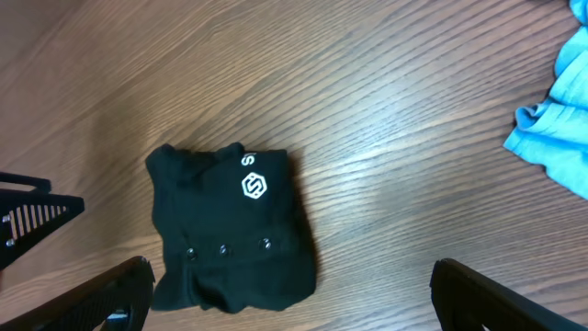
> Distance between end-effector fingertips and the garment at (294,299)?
roughly 231 mm
